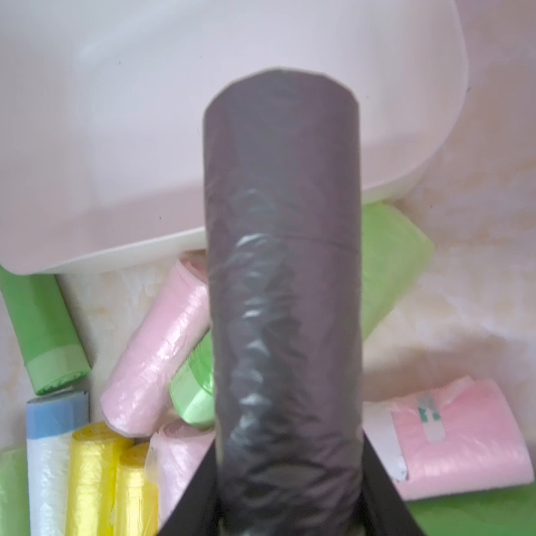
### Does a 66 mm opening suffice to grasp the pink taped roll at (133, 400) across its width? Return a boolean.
True

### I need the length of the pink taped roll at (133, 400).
141 mm.

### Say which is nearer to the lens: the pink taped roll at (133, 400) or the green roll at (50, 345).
The pink taped roll.

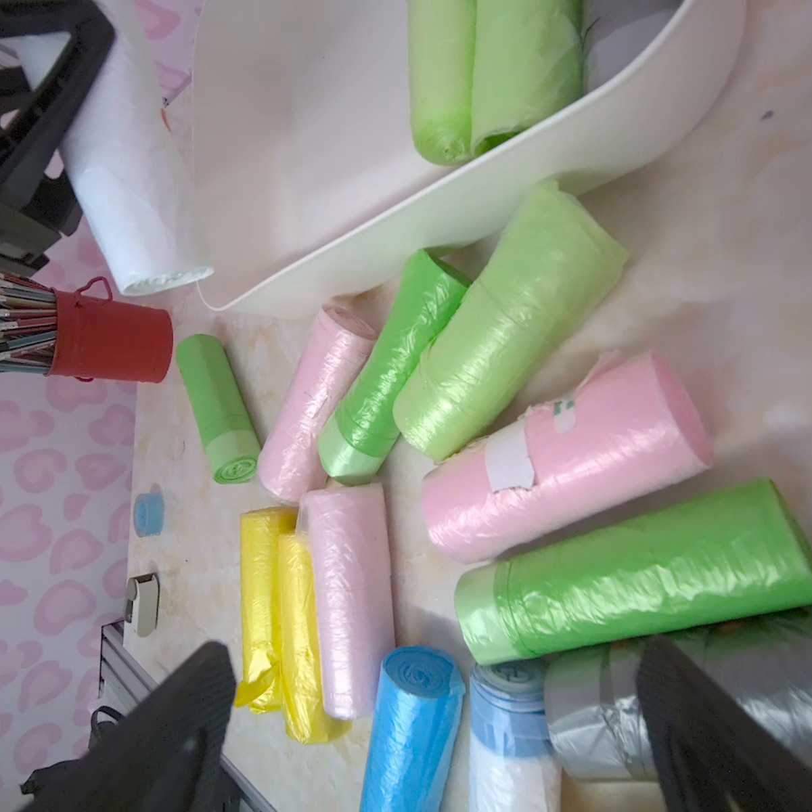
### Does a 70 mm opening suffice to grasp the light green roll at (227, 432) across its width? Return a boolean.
True

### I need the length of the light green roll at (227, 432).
147 mm.

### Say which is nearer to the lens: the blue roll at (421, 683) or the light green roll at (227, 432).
The blue roll.

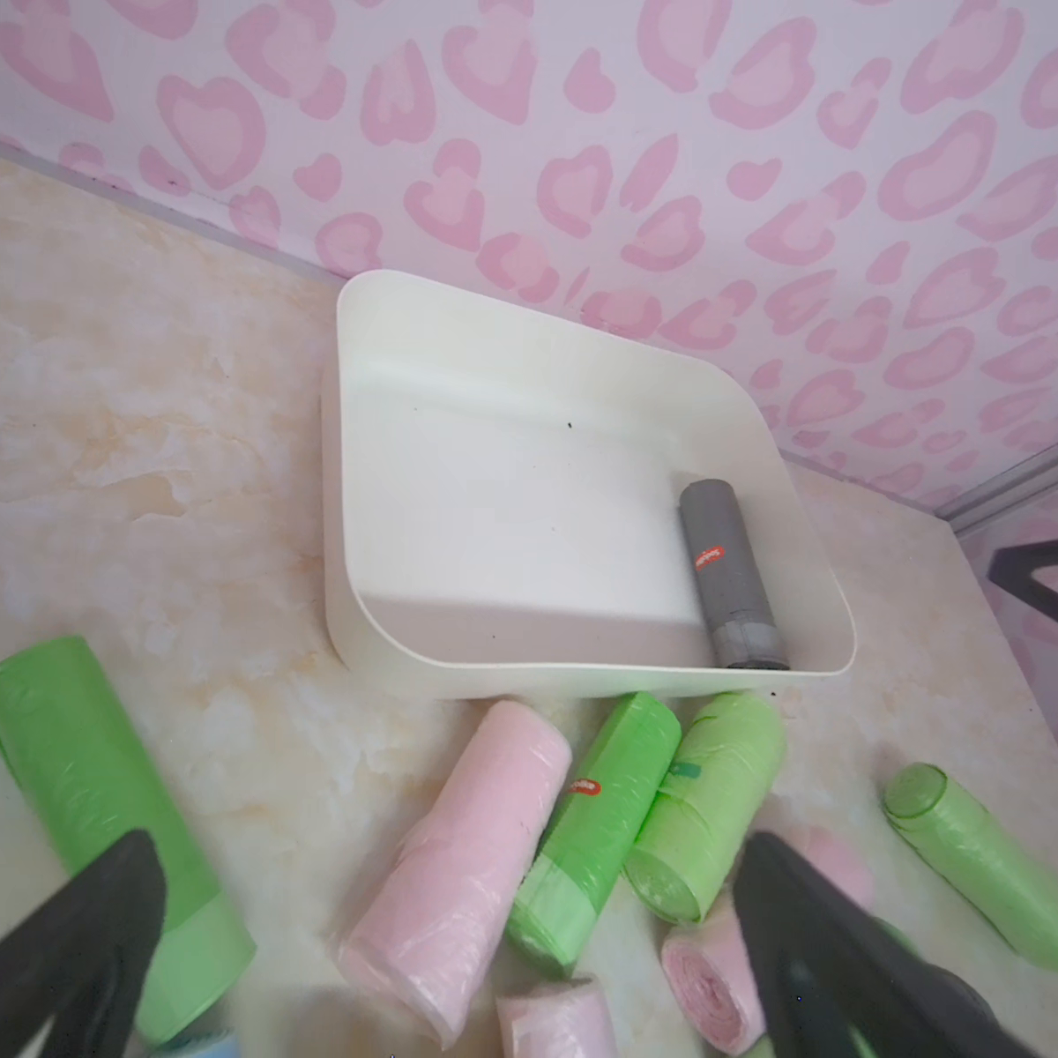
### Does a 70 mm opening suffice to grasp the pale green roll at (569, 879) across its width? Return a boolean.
True

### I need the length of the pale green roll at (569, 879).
146 mm.

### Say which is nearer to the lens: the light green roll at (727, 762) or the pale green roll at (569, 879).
The pale green roll.

